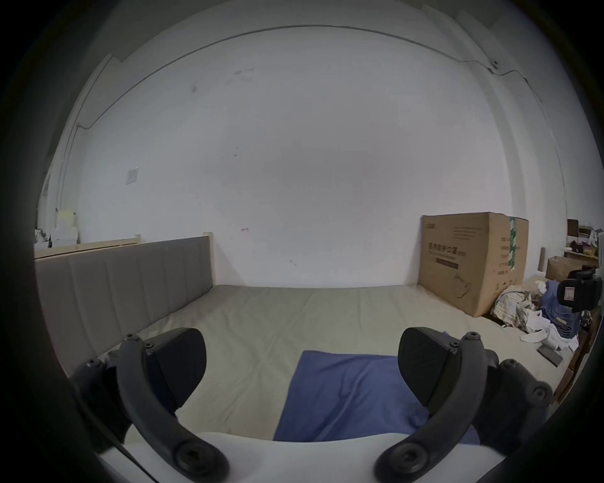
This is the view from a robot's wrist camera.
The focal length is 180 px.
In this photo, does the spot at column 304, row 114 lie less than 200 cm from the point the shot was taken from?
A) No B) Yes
B
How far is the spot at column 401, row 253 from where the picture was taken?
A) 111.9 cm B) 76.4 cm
A
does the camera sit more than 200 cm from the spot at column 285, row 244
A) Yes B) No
B
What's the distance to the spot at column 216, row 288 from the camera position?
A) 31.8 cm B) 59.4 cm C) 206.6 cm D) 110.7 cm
D
